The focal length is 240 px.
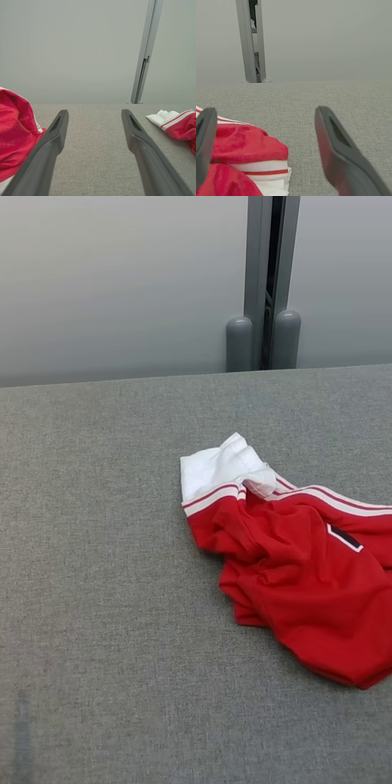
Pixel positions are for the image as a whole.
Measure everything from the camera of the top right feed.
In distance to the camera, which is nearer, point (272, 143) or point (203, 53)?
point (272, 143)

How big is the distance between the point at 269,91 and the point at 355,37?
1.297 feet

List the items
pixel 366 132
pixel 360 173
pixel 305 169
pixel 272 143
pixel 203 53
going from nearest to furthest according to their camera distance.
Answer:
pixel 360 173 → pixel 272 143 → pixel 305 169 → pixel 366 132 → pixel 203 53

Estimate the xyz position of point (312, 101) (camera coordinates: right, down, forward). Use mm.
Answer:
(27, 6, 389)

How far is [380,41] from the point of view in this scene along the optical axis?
72.7 centimetres

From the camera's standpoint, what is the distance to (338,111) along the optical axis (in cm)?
36.0

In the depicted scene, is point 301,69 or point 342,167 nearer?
point 342,167

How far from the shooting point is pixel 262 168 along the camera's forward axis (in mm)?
218

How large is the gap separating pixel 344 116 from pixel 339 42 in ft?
1.38

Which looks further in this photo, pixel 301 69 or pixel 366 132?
pixel 301 69

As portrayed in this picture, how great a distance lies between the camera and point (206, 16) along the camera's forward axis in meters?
0.66

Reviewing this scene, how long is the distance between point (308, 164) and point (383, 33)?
0.57 m

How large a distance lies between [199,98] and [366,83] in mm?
300

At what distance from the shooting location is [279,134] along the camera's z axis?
0.30 metres

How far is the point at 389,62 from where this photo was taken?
0.76 meters

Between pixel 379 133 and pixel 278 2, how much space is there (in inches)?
18.89

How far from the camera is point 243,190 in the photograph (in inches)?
7.77

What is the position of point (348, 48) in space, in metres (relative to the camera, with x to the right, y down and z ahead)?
(0.154, -0.144, 0.735)

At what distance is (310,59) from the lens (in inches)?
29.37

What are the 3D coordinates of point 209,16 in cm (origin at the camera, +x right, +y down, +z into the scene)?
(-23.8, -23.1, 65.7)

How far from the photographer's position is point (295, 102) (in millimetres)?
385

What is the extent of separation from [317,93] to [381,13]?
0.40 metres

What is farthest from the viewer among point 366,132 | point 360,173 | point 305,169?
point 366,132
